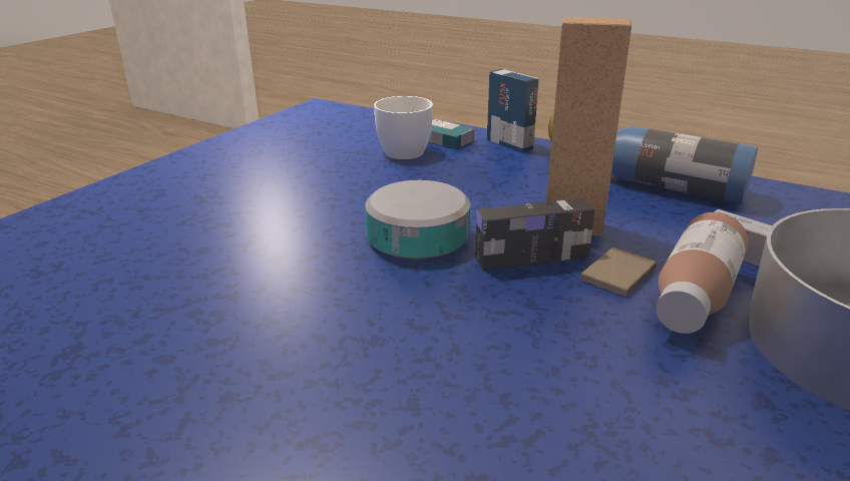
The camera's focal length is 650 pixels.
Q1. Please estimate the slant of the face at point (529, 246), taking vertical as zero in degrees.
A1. 0

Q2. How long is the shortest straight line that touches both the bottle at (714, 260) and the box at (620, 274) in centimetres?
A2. 1.5

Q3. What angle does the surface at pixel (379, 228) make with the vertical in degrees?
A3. 0

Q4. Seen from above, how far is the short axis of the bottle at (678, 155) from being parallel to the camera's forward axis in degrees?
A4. 32

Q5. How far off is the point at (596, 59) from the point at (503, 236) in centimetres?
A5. 14.6

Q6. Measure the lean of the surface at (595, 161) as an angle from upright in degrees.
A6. 0

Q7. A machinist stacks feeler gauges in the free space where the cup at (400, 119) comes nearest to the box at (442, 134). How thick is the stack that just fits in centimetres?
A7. 1.4

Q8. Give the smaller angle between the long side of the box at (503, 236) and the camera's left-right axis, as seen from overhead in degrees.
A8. 12

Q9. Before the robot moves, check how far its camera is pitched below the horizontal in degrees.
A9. 28

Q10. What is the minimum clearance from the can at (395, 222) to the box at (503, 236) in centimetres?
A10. 1.4

